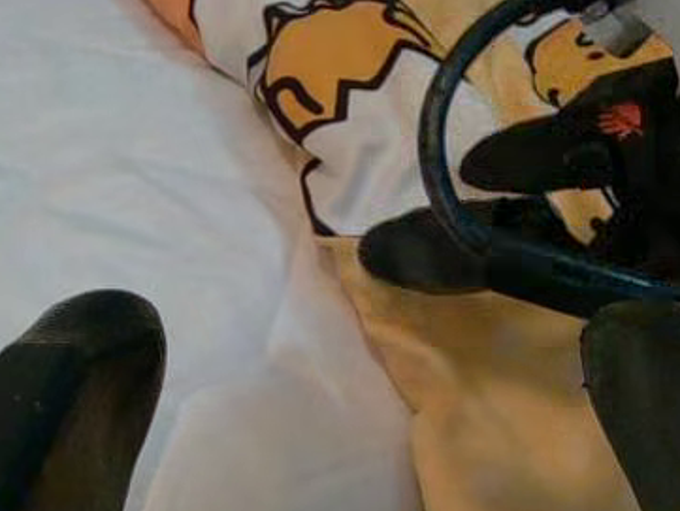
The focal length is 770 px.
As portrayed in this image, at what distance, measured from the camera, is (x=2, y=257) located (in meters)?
0.277

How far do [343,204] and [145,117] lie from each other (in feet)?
0.369

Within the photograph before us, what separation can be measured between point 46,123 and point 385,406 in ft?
0.661

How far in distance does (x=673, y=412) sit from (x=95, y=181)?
0.274 meters

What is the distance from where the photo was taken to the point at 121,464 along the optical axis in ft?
0.282

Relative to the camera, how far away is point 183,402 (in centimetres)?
24.8

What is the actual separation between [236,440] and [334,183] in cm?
11.7

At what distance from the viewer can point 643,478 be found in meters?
0.092

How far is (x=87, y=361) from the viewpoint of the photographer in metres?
0.077

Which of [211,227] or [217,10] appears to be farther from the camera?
[217,10]

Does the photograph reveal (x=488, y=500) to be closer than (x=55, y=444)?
No

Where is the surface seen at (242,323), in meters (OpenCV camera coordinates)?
(-0.035, 0.025, 0.274)

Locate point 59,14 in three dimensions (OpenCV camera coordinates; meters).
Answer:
(-0.158, -0.135, 0.421)

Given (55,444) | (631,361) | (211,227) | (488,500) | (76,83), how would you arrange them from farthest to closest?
(76,83), (211,227), (488,500), (631,361), (55,444)

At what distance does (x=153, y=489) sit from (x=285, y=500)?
42 millimetres

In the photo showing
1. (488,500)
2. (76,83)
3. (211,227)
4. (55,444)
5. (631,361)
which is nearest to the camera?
(55,444)

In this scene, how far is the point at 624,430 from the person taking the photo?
0.097 metres

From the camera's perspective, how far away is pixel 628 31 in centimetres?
18.9

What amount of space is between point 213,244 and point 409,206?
0.258 feet

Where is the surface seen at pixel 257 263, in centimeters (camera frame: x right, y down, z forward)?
(-3.2, 0.4, 29.4)

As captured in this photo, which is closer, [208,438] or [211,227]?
[208,438]

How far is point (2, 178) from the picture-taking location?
309 millimetres

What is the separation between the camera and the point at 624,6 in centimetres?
18.3
